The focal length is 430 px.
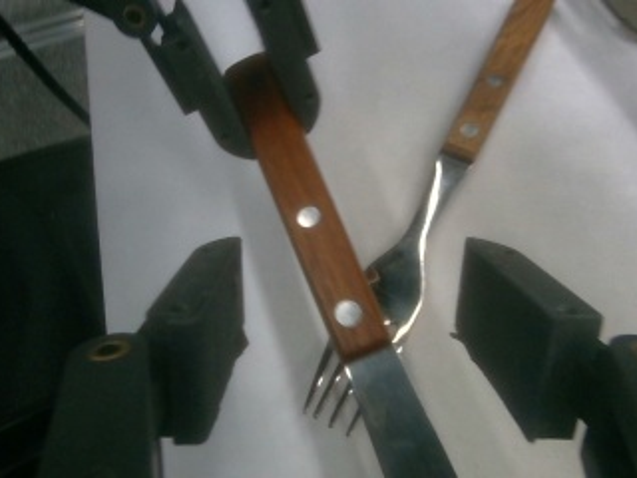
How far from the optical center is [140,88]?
19.3 cm

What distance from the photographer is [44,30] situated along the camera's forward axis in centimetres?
106.3

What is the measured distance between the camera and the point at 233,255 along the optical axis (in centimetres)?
9.0

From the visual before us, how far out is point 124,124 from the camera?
0.186 meters

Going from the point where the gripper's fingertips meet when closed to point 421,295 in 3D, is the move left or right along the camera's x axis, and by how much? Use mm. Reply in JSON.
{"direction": "right", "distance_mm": 29}

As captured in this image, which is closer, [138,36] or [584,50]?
[138,36]

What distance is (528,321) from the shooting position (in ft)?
0.234

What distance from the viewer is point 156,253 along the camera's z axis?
16.3cm

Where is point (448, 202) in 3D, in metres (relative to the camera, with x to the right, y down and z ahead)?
(0.049, -0.014, 0.165)

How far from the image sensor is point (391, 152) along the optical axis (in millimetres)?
174

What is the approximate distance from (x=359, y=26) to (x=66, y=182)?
0.211 meters

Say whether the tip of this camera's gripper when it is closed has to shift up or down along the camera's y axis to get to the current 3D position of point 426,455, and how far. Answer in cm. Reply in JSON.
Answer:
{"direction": "down", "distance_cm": 3.6}

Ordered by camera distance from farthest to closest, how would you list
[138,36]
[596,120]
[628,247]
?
[596,120] → [628,247] → [138,36]

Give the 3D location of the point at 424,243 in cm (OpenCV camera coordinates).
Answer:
(3.9, 0.2, 15.9)

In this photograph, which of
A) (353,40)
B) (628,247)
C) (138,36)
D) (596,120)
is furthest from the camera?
(353,40)

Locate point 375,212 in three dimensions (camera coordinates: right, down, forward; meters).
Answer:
(0.021, -0.010, 0.165)

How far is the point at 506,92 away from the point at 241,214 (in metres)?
0.113

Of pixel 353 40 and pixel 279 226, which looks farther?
pixel 353 40

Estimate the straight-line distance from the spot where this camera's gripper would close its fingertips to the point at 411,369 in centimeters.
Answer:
5.3

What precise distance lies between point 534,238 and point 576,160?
0.039 meters

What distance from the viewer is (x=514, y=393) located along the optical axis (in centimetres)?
7.6

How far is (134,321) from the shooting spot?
153 millimetres

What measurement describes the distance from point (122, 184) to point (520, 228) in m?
0.156

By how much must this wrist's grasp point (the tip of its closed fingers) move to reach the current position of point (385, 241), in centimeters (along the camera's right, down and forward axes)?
(1.7, -0.5, 4.7)

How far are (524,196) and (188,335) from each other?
14.2 cm

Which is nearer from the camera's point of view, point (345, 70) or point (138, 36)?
point (138, 36)

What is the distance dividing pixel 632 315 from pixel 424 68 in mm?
124
